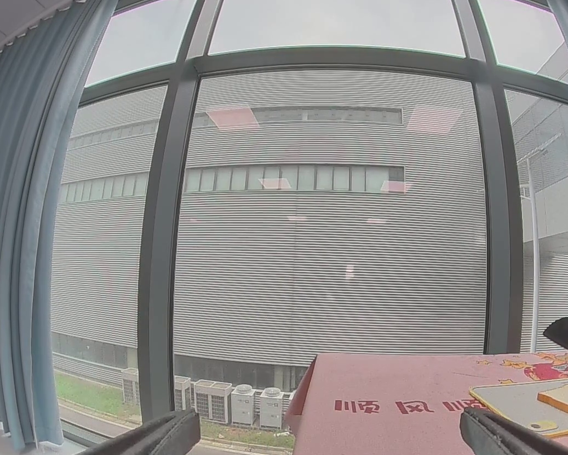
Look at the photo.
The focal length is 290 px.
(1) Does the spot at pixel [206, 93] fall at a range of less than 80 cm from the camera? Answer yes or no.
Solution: No.
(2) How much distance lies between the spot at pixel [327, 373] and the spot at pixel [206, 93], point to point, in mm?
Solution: 1434 mm or so.
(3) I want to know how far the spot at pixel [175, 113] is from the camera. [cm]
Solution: It's roughly 127.6 cm from the lens.
